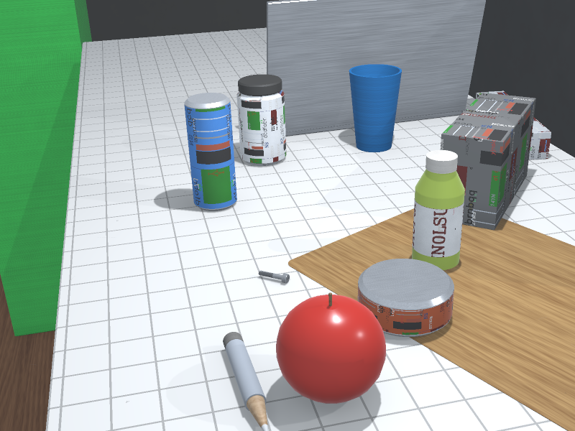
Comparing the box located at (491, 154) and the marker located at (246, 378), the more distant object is the box.
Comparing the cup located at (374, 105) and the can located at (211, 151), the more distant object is the cup.
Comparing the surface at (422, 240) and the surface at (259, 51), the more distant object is the surface at (259, 51).
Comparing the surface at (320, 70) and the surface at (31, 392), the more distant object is the surface at (31, 392).
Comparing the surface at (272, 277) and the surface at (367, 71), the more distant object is the surface at (367, 71).
